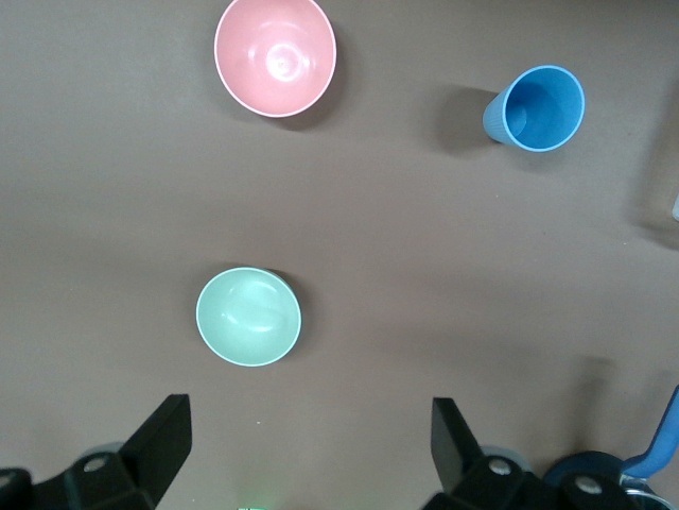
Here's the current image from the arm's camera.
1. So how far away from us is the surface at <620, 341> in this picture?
0.583 m.
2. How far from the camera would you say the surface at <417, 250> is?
0.556 m.
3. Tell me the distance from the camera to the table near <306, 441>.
0.632 m.
